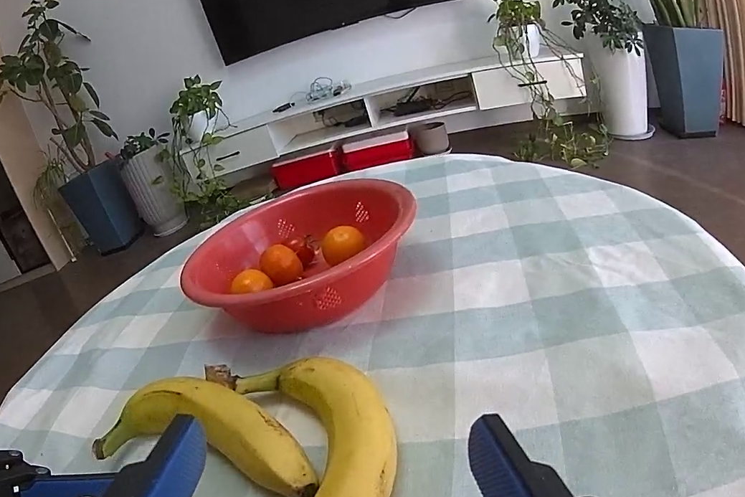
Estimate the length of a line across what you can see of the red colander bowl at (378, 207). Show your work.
Physical size ≈ 16.0 cm
Edge pixels: (192, 300), (412, 222)
Size in pixels = √((412 - 192)² + (300 - 222)²) = 233 px
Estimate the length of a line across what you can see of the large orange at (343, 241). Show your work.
Physical size ≈ 3.6 cm
Edge pixels: (322, 252), (361, 233)
Size in pixels = √((361 - 322)² + (252 - 233)²) = 43 px
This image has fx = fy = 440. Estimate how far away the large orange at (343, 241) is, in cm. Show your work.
Distance from the camera = focal length × physical size / size in pixels = 440 × 3.6 / 43 = 36.8 cm
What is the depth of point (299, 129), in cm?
220.3
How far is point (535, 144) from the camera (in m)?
1.750
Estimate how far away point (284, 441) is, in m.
0.202
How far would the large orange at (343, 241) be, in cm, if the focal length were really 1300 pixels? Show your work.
Distance from the camera = focal length × physical size / size in pixels = 1300 × 3.6 / 43 = 108.8 cm
